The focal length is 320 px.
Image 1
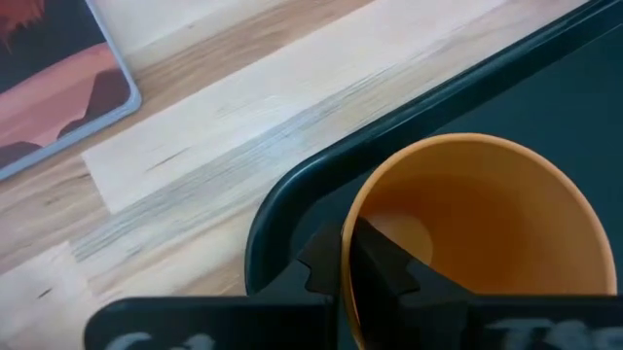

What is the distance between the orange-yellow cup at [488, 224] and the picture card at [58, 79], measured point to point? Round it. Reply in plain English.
distance from the orange-yellow cup at [488, 224] to the picture card at [58, 79] is roughly 26 centimetres
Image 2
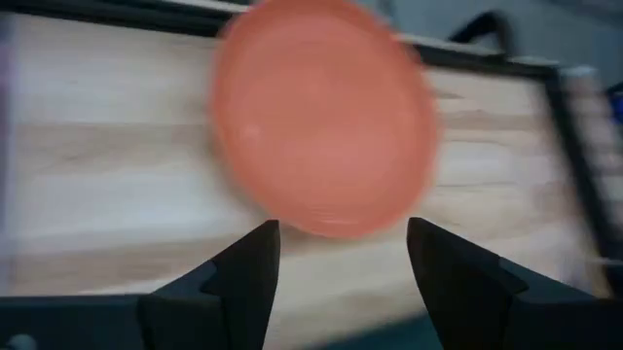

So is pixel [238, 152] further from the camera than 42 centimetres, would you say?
No.
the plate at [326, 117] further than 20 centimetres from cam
Yes.
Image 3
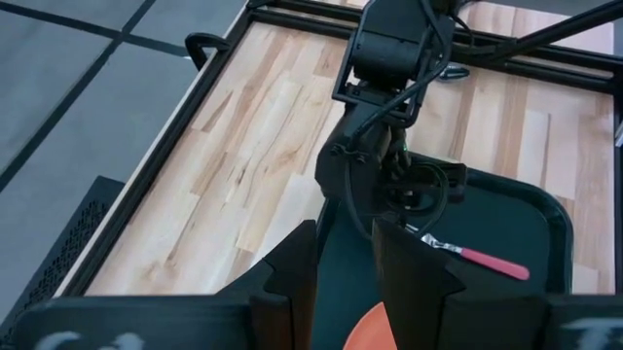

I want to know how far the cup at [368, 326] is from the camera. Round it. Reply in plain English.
The photo places the cup at [368, 326] at a depth of 41 centimetres.
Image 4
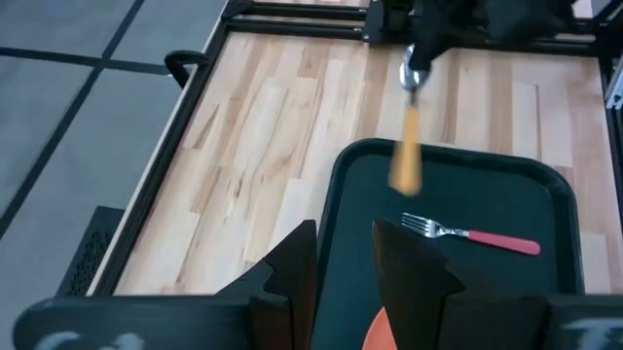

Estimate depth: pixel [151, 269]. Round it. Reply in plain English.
From the lens, pixel [151, 269] is about 51 centimetres away.
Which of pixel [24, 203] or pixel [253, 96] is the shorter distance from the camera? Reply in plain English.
Between pixel [24, 203] and pixel [253, 96], the lens is nearest to pixel [253, 96].
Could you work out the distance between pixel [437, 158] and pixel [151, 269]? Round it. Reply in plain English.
The distance of pixel [437, 158] from pixel [151, 269] is about 50 centimetres.
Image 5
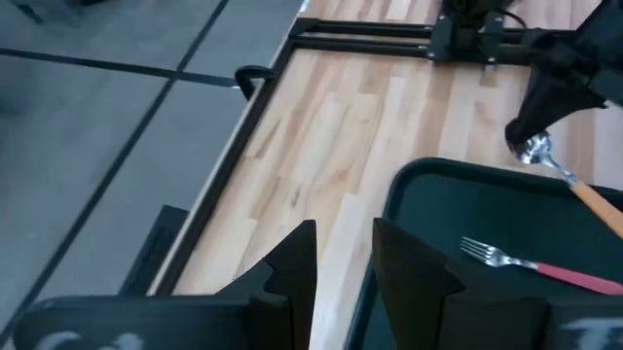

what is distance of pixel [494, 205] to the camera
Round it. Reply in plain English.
In camera coordinates, pixel [494, 205] has a depth of 48 centimetres.
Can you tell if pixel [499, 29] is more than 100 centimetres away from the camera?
No.
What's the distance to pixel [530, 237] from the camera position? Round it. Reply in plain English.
The camera is separated from pixel [530, 237] by 45 centimetres.
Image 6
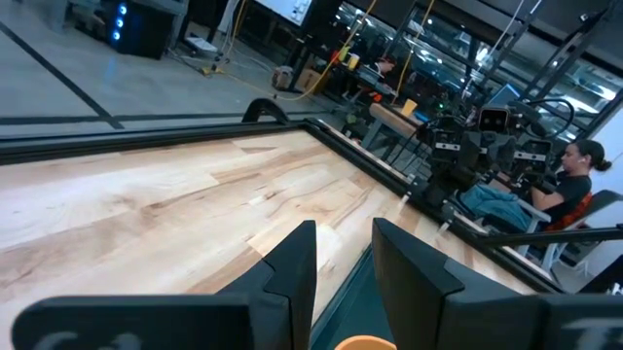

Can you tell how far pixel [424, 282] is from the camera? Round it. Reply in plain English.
Pixel [424, 282] lies at roughly 7 centimetres from the camera.
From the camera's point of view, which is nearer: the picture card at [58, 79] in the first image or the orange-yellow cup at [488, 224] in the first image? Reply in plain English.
When the picture card at [58, 79] in the first image and the orange-yellow cup at [488, 224] in the first image are compared by distance to the camera, the closer is the orange-yellow cup.
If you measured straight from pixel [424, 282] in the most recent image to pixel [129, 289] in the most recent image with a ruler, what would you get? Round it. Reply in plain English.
Pixel [424, 282] in the most recent image and pixel [129, 289] in the most recent image sit about 26 centimetres from each other.
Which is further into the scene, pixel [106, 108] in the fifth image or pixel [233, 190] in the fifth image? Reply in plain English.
Of pixel [106, 108] in the fifth image and pixel [233, 190] in the fifth image, the one sitting further away is pixel [106, 108] in the fifth image.
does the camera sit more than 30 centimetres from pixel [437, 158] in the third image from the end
Yes.
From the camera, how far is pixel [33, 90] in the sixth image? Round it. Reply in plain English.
Measured from the camera, pixel [33, 90] in the sixth image is 189 centimetres away.
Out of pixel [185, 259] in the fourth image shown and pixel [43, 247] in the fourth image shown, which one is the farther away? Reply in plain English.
Depth comparison of pixel [185, 259] in the fourth image shown and pixel [43, 247] in the fourth image shown: the farther is pixel [43, 247] in the fourth image shown.
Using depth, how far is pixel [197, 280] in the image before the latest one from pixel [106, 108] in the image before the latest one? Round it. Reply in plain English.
distance from pixel [197, 280] in the image before the latest one to pixel [106, 108] in the image before the latest one is roughly 196 centimetres
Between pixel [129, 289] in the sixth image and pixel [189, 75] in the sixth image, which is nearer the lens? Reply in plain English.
Of pixel [189, 75] in the sixth image and pixel [129, 289] in the sixth image, the one in front from the camera's view is pixel [129, 289] in the sixth image.
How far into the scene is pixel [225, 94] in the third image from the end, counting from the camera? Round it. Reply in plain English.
Judging by eye, pixel [225, 94] in the third image from the end is 64 centimetres from the camera.
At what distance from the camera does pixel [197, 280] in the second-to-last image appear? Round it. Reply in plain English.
Measured from the camera, pixel [197, 280] in the second-to-last image is 54 centimetres away.
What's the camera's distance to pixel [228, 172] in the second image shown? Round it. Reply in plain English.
The estimated depth of pixel [228, 172] in the second image shown from the camera is 29 centimetres.
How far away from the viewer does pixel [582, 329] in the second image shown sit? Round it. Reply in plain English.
The distance from the camera to pixel [582, 329] in the second image shown is 4 centimetres.
